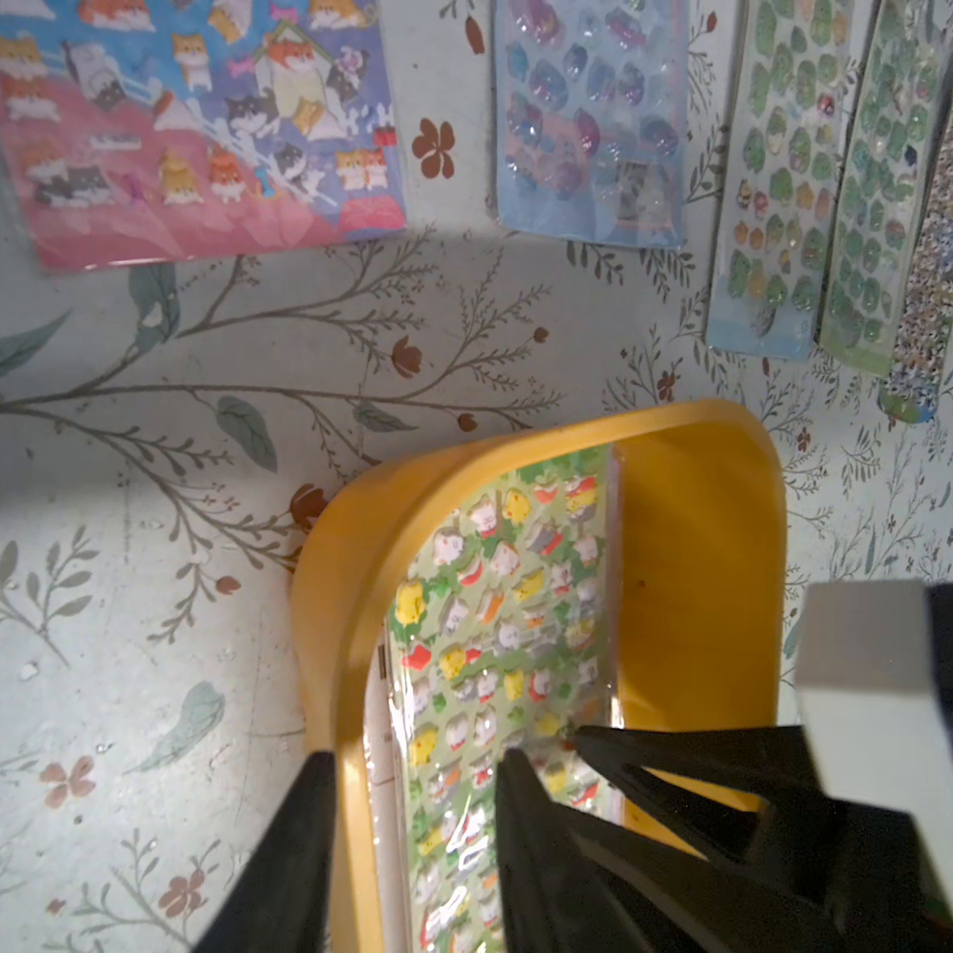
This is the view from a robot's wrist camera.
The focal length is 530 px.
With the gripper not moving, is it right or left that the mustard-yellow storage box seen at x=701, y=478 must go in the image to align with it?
Left
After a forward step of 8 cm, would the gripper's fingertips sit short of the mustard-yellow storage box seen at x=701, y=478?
Yes
